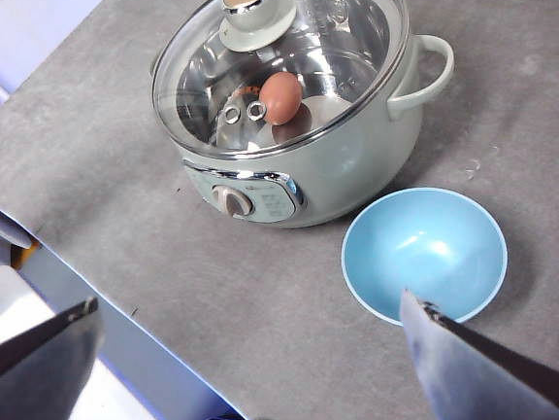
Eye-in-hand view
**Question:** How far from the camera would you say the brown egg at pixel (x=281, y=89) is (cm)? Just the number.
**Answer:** 43.4

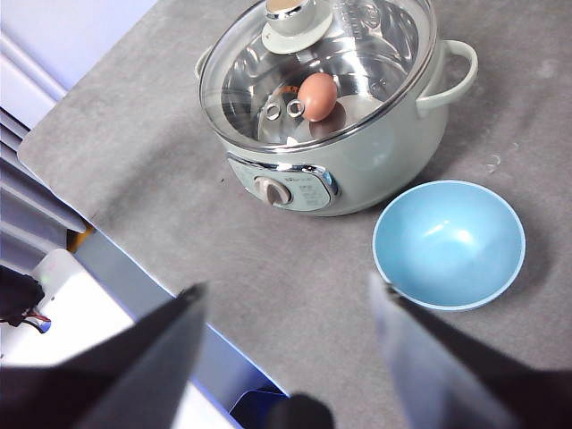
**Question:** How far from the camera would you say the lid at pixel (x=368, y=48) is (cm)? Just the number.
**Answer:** 45.3

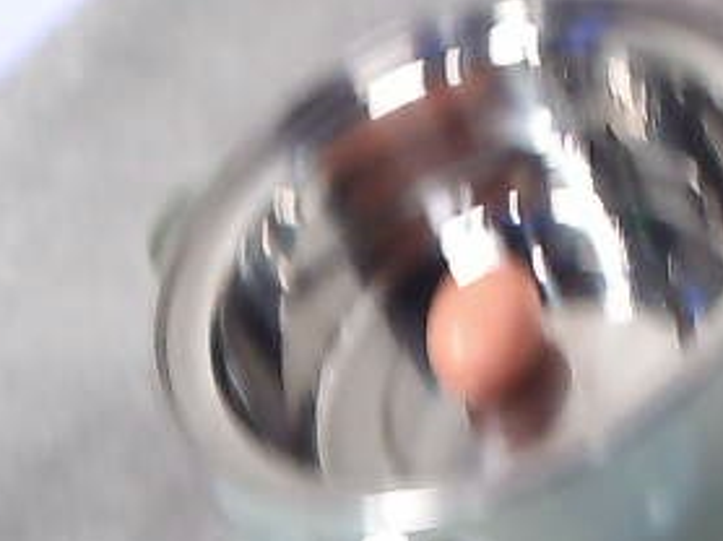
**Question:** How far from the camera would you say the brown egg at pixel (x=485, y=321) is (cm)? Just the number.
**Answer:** 43.9

